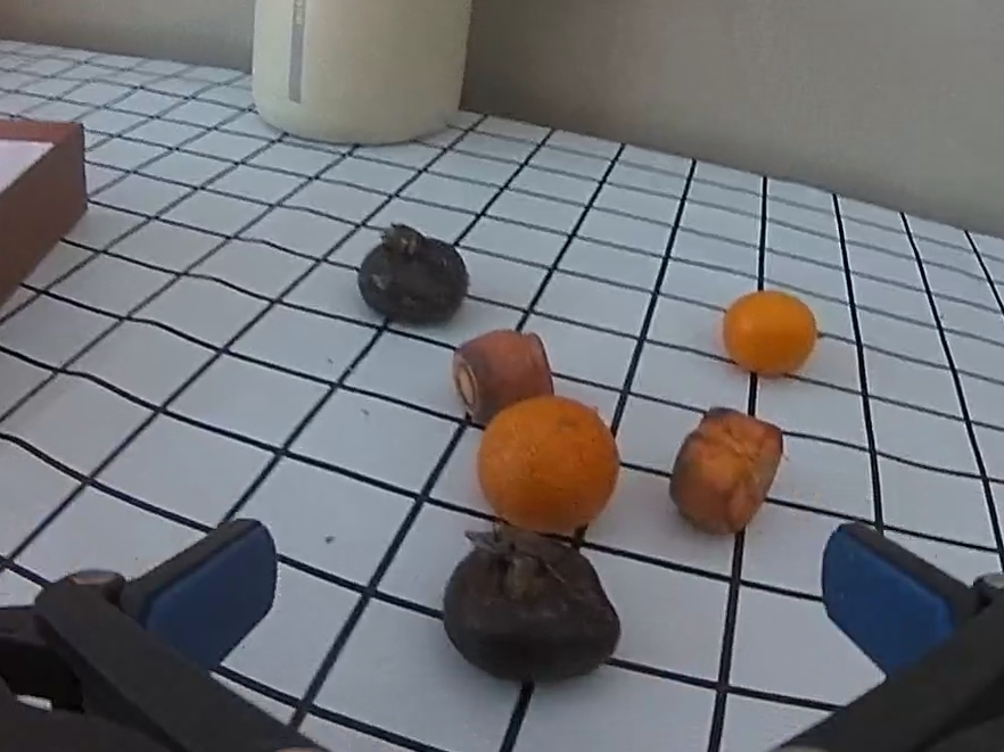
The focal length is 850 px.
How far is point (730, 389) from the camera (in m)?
0.318
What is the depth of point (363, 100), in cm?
46.2
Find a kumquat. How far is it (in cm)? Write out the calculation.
Position in the image: (768, 332)
Opposite edges: (721, 333), (820, 333)
Size in pixels = 820 - 721 = 99 px
Real size ≈ 3.9 cm
Distance from the camera = focal length × real size / size in pixels = 850 × 3.9 / 99 = 33.5 cm
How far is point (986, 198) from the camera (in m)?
0.523
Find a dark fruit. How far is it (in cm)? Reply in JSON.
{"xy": [532, 619], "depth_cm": 18.5}
